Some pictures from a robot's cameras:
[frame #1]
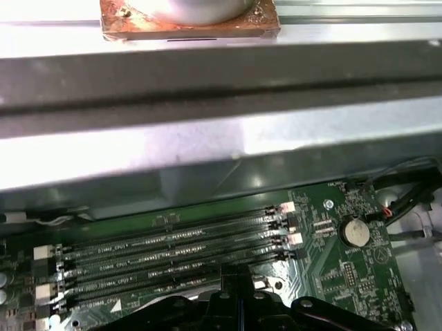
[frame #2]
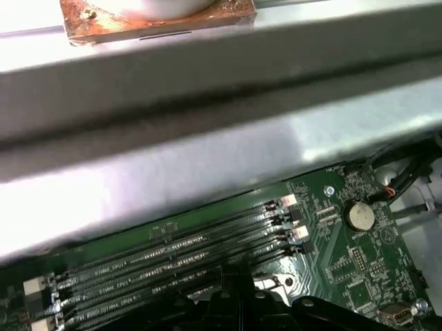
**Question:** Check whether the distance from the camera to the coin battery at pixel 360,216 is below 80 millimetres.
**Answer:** No

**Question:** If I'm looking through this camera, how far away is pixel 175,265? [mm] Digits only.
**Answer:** 164

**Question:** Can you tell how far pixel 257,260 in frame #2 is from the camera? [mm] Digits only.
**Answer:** 174

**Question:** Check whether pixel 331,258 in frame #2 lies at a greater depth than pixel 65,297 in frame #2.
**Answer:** Yes

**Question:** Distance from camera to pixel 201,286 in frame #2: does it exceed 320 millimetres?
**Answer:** No

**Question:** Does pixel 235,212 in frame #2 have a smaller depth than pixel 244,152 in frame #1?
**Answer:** No

